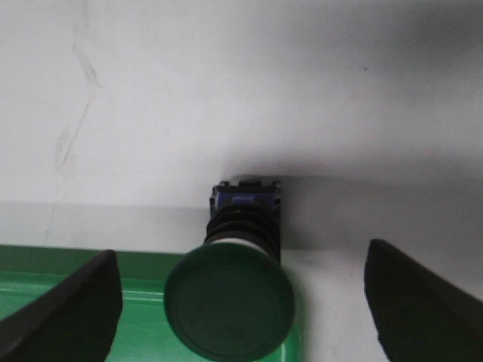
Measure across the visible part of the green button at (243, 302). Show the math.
Real size ≈ 3.8 cm
Edge pixels: (164, 302), (293, 302)
Size in pixels = 293 - 164 = 129 px
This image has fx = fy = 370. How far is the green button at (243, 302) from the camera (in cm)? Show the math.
Depth = focal length · real size / size in pixels = 370 · 3.8 / 129 = 10.9 cm
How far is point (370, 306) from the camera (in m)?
0.115
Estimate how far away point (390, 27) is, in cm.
15.5
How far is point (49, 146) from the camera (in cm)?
18.6
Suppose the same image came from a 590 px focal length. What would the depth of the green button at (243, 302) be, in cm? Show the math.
Depth = focal length · real size / size in pixels = 590 · 3.8 / 129 = 17.4 cm
